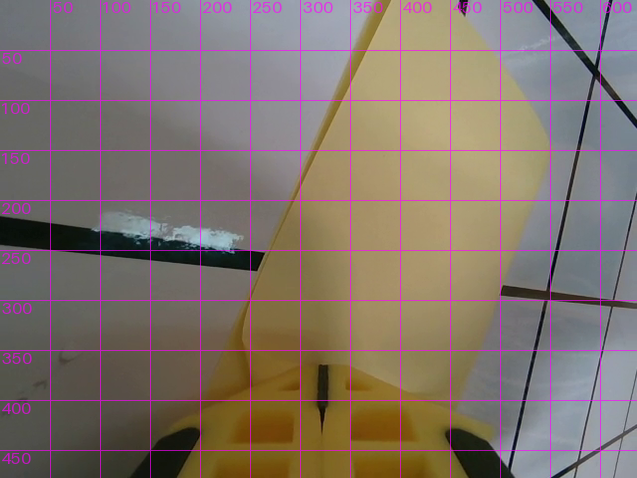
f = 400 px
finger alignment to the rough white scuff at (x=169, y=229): 2.7 cm to the left, then 4.3 cm up
